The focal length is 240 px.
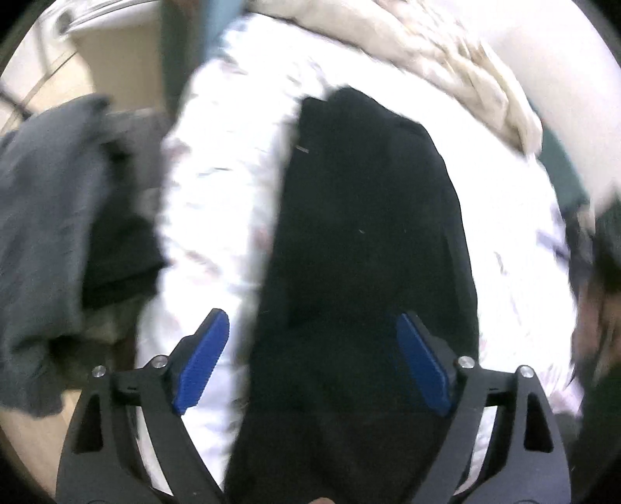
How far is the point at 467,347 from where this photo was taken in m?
0.220

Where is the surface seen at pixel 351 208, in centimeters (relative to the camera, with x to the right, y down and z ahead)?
(3.9, -4.0, 23.0)

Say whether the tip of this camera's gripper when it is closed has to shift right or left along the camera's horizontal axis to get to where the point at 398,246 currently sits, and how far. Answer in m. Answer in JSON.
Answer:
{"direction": "right", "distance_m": 0.089}

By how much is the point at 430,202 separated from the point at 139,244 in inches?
12.06

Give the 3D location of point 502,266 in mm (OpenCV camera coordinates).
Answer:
(362, 33, 343)

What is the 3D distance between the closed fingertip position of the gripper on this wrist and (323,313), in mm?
68

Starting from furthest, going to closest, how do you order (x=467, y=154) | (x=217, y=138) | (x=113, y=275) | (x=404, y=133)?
1. (x=467, y=154)
2. (x=404, y=133)
3. (x=217, y=138)
4. (x=113, y=275)

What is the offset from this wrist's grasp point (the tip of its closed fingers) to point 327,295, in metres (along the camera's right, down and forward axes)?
(0.014, 0.004, 0.067)

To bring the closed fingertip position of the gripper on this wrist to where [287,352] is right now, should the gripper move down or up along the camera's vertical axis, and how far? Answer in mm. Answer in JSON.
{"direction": "down", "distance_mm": 47}

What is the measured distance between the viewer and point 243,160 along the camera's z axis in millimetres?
230

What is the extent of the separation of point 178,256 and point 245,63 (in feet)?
1.012

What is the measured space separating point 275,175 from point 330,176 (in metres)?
0.059

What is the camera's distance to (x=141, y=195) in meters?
0.173

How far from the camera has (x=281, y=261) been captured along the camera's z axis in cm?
19.7

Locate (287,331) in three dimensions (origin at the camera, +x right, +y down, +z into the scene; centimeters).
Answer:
(-1.9, 6.7, 18.6)

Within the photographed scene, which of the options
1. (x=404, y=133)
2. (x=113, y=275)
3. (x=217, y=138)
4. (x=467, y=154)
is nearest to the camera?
(x=113, y=275)

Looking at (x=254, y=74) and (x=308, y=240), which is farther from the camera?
(x=254, y=74)

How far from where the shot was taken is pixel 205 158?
8.27 inches

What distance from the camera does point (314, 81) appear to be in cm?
33.4

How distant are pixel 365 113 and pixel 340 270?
0.674 feet

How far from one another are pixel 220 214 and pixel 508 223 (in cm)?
56.4

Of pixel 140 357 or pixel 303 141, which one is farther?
pixel 303 141

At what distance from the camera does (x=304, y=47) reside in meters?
0.385

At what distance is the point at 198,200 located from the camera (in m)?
0.195

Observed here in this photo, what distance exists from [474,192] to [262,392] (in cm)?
48.5

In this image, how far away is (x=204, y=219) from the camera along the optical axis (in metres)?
0.192

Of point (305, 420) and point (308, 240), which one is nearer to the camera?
point (305, 420)
